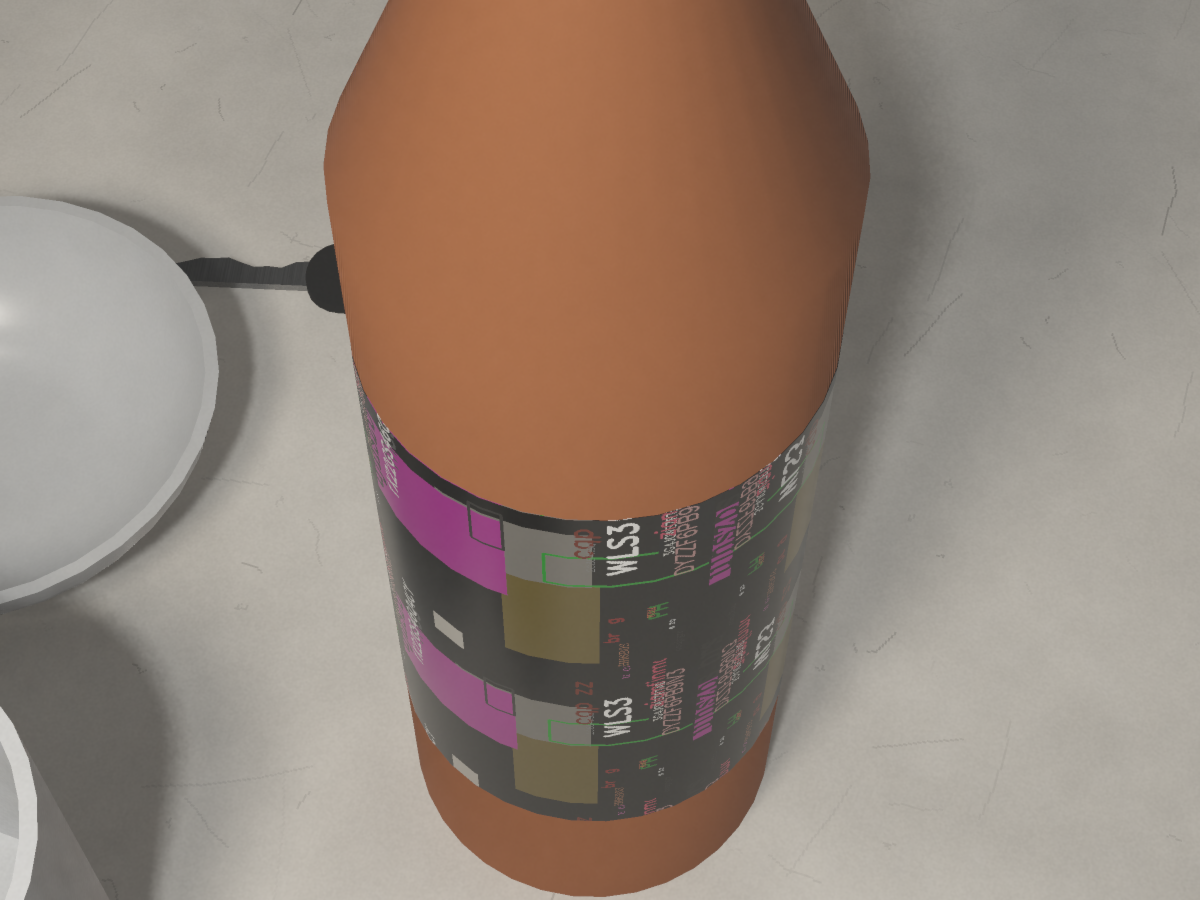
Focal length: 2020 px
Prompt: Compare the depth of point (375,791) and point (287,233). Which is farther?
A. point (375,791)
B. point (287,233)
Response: B

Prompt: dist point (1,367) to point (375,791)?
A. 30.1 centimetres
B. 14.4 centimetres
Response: B

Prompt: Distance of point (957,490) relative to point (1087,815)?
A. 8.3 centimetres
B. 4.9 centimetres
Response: A

